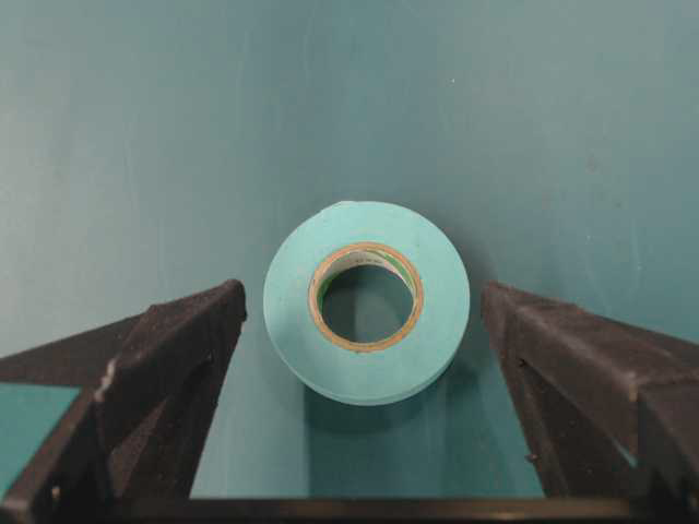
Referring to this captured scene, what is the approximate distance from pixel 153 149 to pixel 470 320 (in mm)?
108

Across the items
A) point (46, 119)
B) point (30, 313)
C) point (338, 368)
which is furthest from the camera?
point (46, 119)

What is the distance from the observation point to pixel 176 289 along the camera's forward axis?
201mm

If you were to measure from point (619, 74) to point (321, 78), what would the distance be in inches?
3.54

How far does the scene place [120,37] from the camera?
0.23 m

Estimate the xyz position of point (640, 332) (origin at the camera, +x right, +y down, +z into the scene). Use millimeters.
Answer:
(46, 9, 111)

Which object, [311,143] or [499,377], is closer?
[499,377]

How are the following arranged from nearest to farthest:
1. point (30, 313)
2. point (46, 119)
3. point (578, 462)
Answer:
1. point (578, 462)
2. point (30, 313)
3. point (46, 119)

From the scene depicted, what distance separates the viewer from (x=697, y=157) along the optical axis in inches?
7.94

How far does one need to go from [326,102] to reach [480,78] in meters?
0.05

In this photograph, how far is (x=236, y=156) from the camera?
0.21 metres

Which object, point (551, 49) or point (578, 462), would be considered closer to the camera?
point (578, 462)

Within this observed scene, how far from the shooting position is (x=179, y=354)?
0.12m

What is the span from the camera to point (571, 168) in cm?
20.4

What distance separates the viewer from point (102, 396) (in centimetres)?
8.8

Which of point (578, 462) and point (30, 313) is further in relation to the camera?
point (30, 313)

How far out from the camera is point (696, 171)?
7.88 inches

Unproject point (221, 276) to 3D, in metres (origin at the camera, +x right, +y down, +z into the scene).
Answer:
(-0.035, 0.001, 0.202)

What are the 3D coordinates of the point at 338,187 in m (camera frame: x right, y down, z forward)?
(-0.002, -0.025, 0.208)

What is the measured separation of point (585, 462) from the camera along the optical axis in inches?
4.67

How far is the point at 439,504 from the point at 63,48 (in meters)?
0.20

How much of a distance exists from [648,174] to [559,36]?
0.05 metres

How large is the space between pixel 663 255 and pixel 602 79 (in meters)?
0.06
